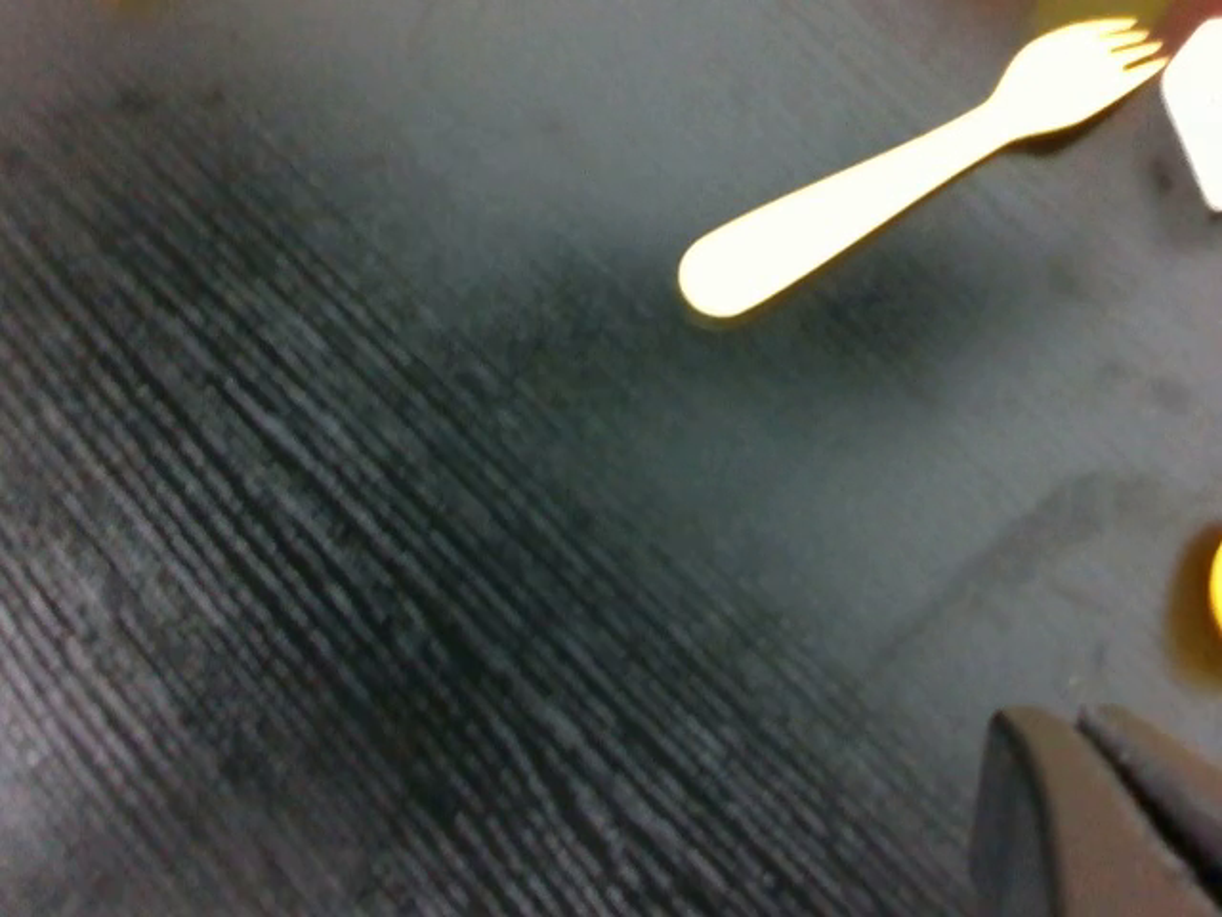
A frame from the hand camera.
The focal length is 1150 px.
10 millimetres wide hole, the fork handle at <766, 249> pass or not
(yes/no)
no
